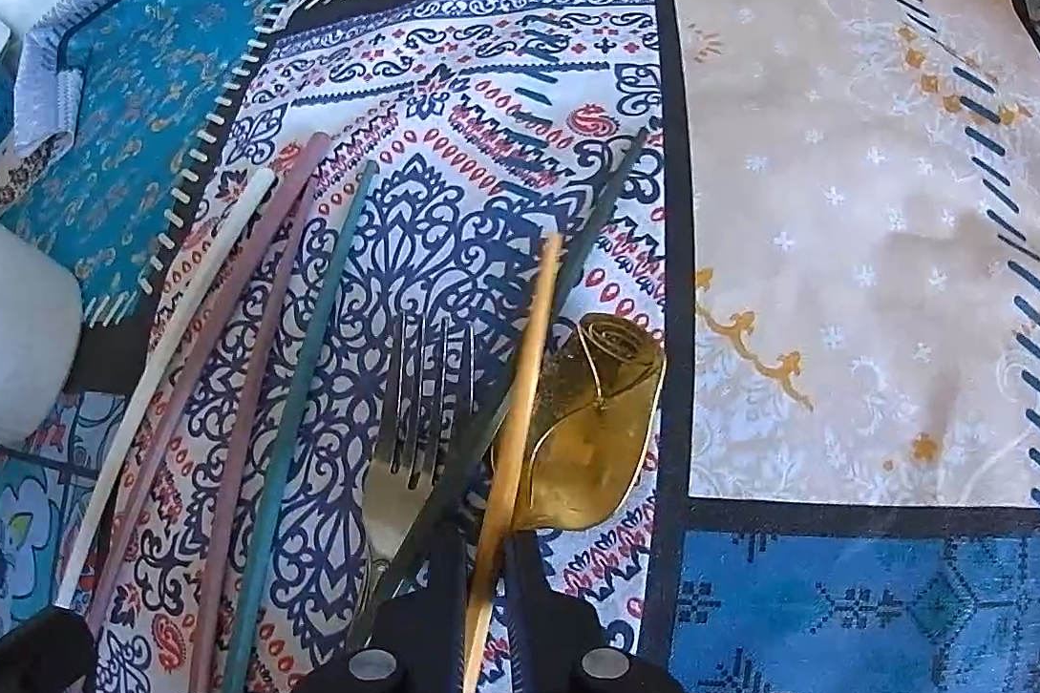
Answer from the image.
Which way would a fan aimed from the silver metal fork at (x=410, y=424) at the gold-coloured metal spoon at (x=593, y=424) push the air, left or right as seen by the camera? Right
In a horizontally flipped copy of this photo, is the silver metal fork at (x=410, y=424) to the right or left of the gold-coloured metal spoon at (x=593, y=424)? Right
